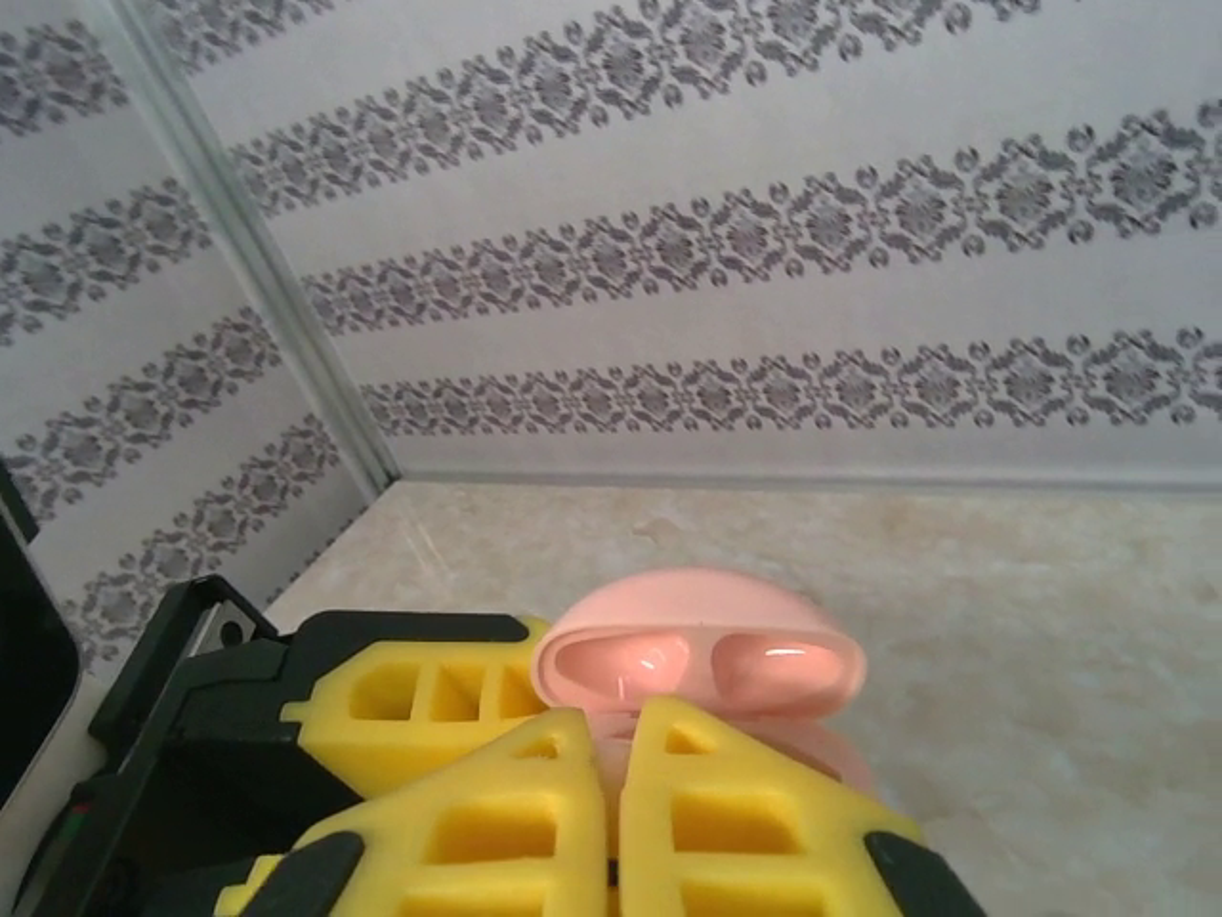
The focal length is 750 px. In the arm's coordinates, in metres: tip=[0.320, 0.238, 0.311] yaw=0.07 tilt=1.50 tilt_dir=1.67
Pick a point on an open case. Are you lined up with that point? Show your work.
Open case: pixel (697, 669)
Spot straight below the gripper: below the picture
Error right in the picture ≈ 0.010 m
Error up in the picture ≈ 0.014 m
Picture right, in the arm's axes = (cos(yaw), sin(yaw)) = (cos(0.07), sin(0.07)) = (0.998, 0.070)
Picture up, in the arm's axes = (-sin(yaw), cos(yaw)) = (-0.070, 0.998)
Move = error right × picture right + error up × picture up = 0.010 × (0.998, 0.070) + 0.014 × (-0.070, 0.998) = (0.009, 0.015) m
Target = tip + move = (0.320, 0.238) + (0.009, 0.015) = (0.329, 0.253) m
Length of the move = √(0.009² + 0.015²) = 0.017 m
Lined up (within 0.02 m)? 0.017 < 0.02, so yes
